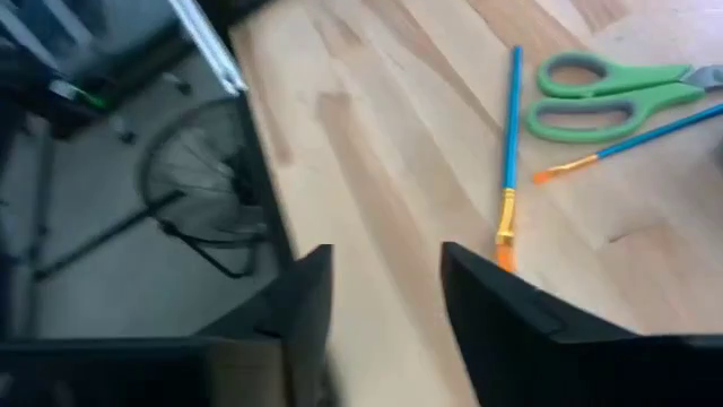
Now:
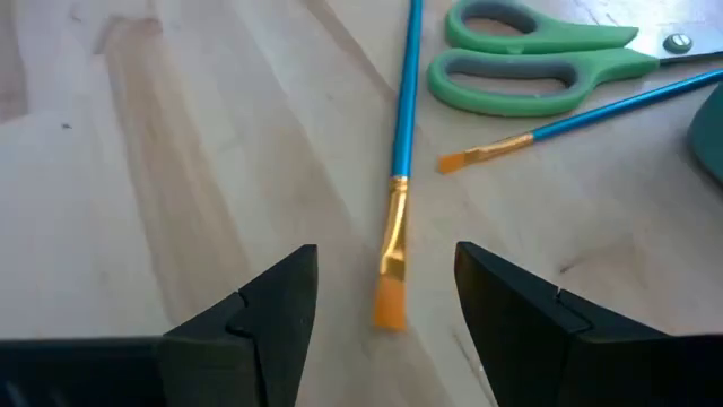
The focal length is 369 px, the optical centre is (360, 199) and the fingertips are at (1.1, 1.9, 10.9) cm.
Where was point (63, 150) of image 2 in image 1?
[316, 184]
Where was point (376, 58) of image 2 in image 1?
[489, 107]
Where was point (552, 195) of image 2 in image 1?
[611, 193]
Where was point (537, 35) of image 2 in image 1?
[607, 80]
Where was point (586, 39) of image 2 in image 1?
[645, 79]
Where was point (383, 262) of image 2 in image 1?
[500, 238]
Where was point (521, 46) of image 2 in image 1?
[591, 92]
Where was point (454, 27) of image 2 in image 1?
[542, 81]
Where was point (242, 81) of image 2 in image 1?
[405, 132]
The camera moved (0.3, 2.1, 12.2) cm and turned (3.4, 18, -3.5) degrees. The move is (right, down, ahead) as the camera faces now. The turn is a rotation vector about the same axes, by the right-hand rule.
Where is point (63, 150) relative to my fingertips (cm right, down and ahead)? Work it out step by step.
Same point in image 1: (316, 184)
Lens distortion: small
With the camera's turn undone = (316, 184) rotated by (-3.4, -18, 3.5) degrees = (190, 199)
Shift in x = 190 - 63 = 127 px
Pixels from centre = 190 - 360 = -170 px
Depth = (focal length * move right - pixels from centre * move ahead) / shift = (369 * 0.3 - (-170) * 12.2) / 127 = (110.7 - (-2074)) / 127 = 2184.7 / 127 = 17.2 cm
Right of the camera: about -14.0 cm
Down from the camera: about -2.3 cm
Offset = (right, down, depth) - fingertips = (-14.0, -2.3, 17.2) - (1.1, 1.9, 10.9) = (-15.1, -4.2, 6.3) cm
Would the fingertips close on that exact spot? no
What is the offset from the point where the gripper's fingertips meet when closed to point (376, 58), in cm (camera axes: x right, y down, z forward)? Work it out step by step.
Same point in image 1: (489, 107)
Lens distortion: small
With the camera's turn undone = (489, 107) rotated by (-3.4, -18, 3.5) degrees = (372, 139)
Shift in y = 139 - 58 = 81 px
Pixels from centre = 139 - 199 = -60 px
Depth = (focal length * move down - pixels from centre * move ahead) / shift = (369 * 2.1 - (-60) * 12.2) / 81 = (774.9 - (-732)) / 81 = 1506.9 / 81 = 18.6 cm
Right of the camera = (x - centre x) * depth / focal length = (376 - 360) * 18.6 / 369 = 0.8 cm
Down from the camera = (y - centre y) * depth / focal length = (58 - 199) * 18.6 / 369 = -7.1 cm
Offset = (right, down, depth) - fingertips = (0.8, -7.1, 18.6) - (1.1, 1.9, 10.9) = (-0.3, -9.0, 7.7) cm
Would the fingertips close on that exact spot? no
